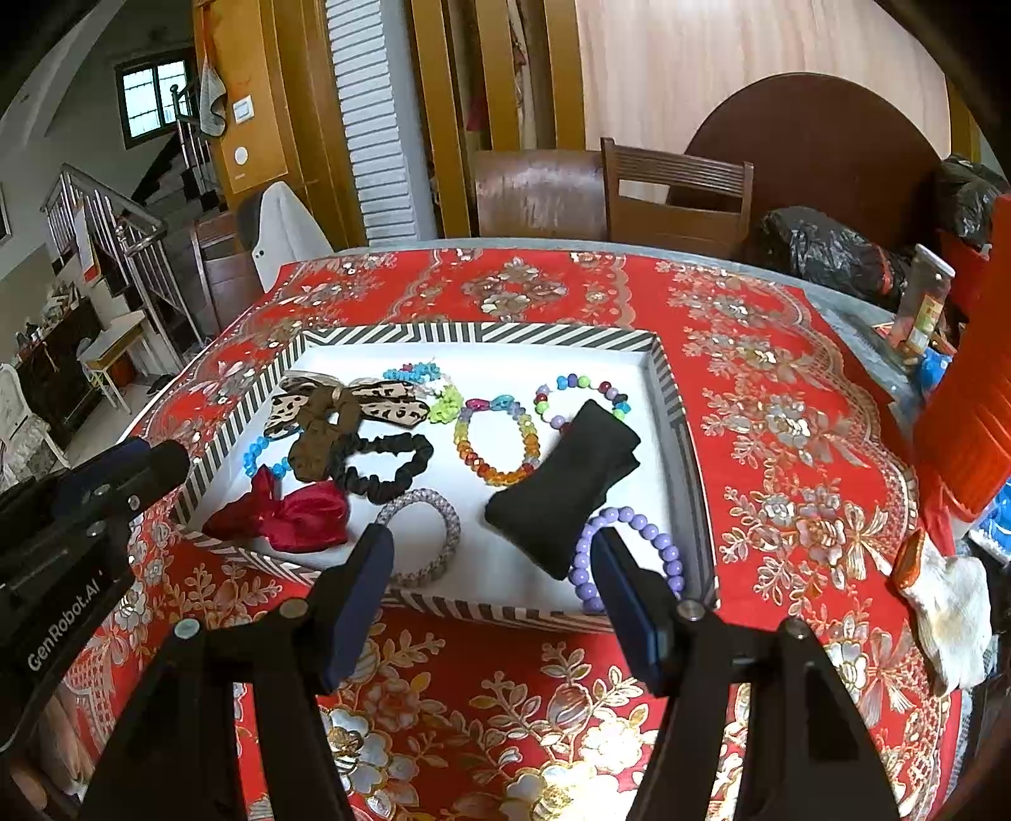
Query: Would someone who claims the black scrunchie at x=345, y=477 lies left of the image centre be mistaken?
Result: no
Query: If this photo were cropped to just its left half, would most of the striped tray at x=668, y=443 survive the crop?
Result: no
